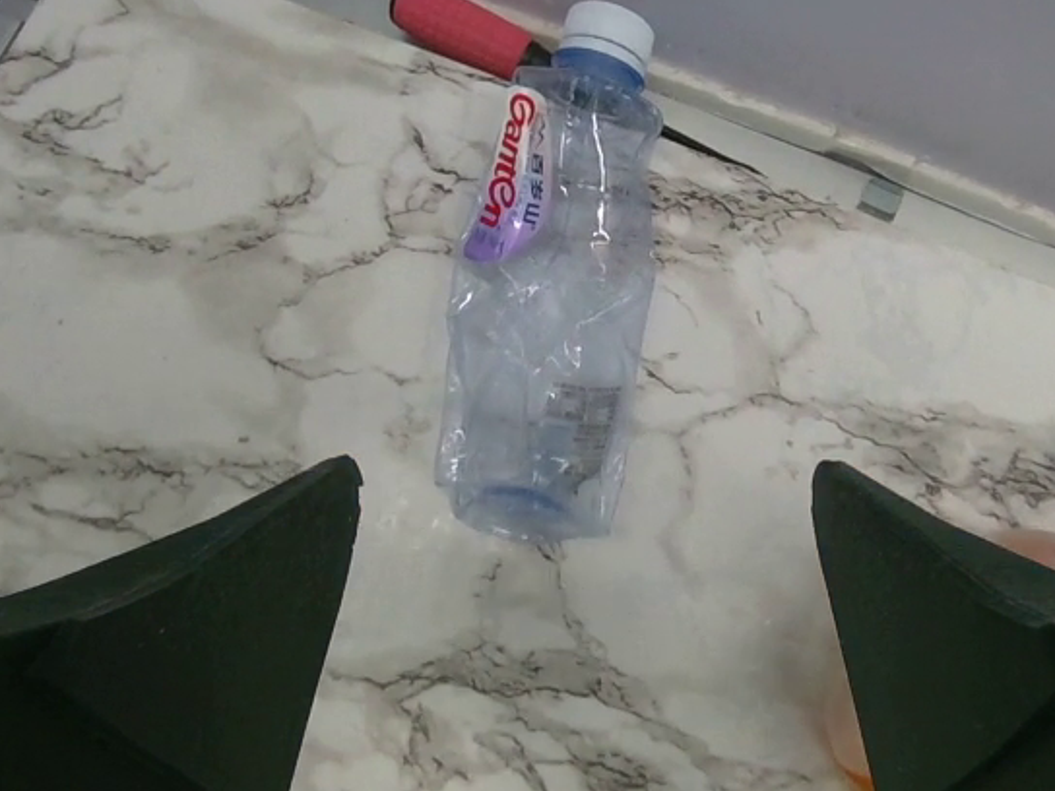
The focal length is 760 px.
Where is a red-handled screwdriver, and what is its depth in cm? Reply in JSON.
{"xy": [439, 18], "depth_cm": 28.9}
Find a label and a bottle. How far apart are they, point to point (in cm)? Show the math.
Label: pixel (511, 212), depth ≈ 25.6 cm
Bottle: pixel (555, 270), depth ≈ 27.2 cm
Difference in the image plane ≈ 2.2 cm
Depth difference = 27.2 - 25.6 = 1.6 cm
Straight-line distance = sqrt(difference in the image plane^2 + depth difference^2) = sqrt(2.2^2 + 1.6^2) = 2.7 cm
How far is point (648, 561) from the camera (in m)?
0.259
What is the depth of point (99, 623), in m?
0.075
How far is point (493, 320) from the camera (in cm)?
26.0
